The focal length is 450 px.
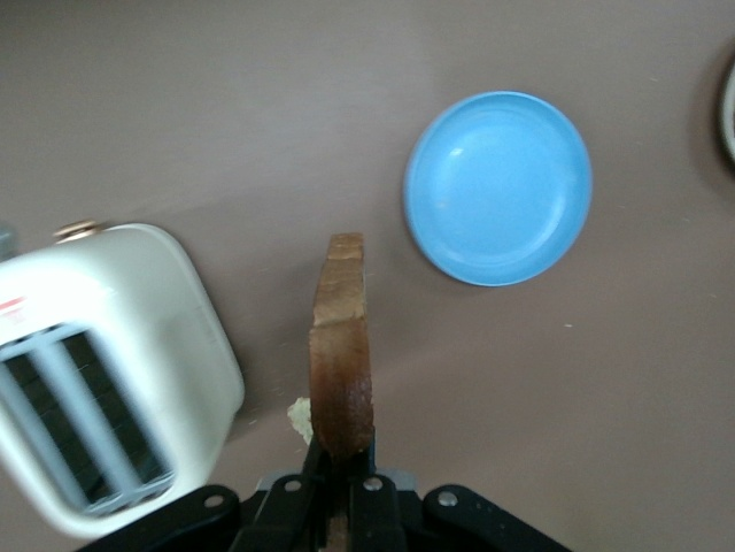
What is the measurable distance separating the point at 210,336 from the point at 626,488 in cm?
57.3

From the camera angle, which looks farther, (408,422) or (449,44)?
(408,422)

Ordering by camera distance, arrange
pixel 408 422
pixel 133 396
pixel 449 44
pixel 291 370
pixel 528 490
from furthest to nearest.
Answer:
pixel 528 490
pixel 408 422
pixel 291 370
pixel 449 44
pixel 133 396

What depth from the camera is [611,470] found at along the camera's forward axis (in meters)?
0.586

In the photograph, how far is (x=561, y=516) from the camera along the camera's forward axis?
592mm

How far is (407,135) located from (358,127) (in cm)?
5.1

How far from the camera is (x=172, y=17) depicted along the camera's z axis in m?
0.412

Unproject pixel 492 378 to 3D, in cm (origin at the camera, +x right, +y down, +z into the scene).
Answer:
(14.5, 11.8, 53.4)

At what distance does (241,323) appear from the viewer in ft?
1.581

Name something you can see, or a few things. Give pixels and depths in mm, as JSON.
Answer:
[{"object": "toaster", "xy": [126, 345], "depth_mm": 309}, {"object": "blue plate", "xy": [498, 188], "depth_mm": 477}, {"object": "bread slice", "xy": [341, 345], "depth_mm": 140}]

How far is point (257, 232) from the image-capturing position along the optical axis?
1.521 feet

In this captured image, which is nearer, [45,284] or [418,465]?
[45,284]

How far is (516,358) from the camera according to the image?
1.747 ft

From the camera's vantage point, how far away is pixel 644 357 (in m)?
0.555

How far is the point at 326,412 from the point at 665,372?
585 millimetres

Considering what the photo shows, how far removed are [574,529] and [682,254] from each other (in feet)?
1.272

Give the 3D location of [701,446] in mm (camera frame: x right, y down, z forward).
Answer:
(446, 224, 596)

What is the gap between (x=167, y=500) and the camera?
336 mm
